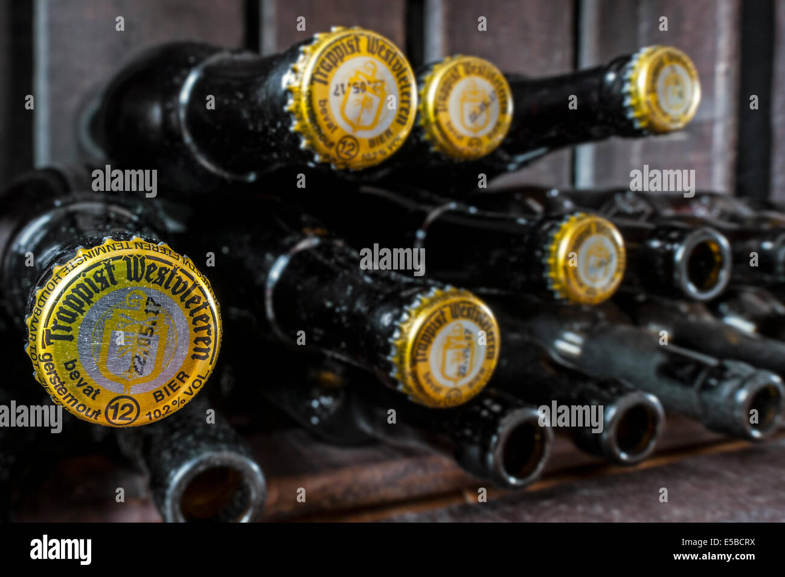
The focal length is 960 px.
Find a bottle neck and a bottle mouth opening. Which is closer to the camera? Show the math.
Bottle neck: pixel (450, 240), depth ~ 32.0 cm
Bottle mouth opening: pixel (217, 490), depth ~ 25.0 cm
Depths: 25.0 < 32.0
Closer: bottle mouth opening
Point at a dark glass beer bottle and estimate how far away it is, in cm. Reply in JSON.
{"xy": [255, 110], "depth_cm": 23.0}
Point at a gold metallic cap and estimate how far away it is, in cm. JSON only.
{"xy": [124, 333], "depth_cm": 17.5}
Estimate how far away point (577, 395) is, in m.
0.29
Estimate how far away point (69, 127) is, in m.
0.41
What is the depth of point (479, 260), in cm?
30.8
